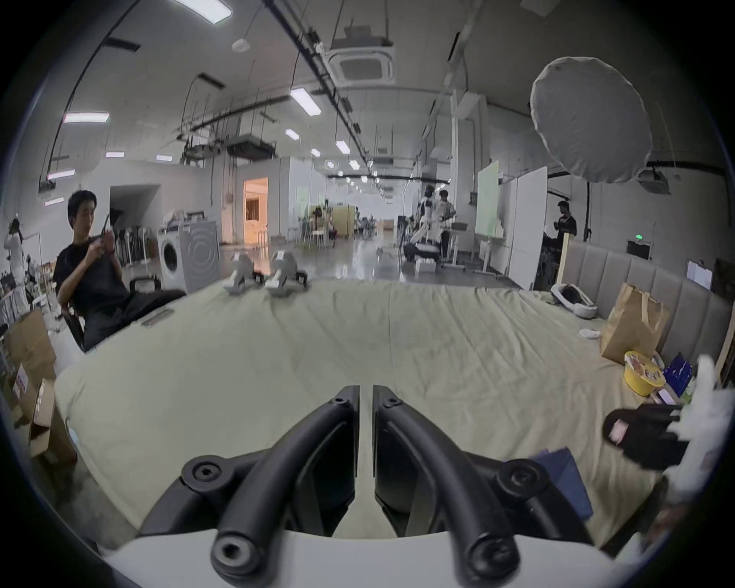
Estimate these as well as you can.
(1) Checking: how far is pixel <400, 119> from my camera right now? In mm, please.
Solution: approx. 5349 millimetres
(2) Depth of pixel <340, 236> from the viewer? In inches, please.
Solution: approx. 267.5 inches
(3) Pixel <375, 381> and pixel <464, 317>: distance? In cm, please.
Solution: approx. 44.1 centimetres
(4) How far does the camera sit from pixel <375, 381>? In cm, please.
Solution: approx. 39.7 centimetres
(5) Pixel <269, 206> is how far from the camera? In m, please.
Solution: approx. 6.260 metres
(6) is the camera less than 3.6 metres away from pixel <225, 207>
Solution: no
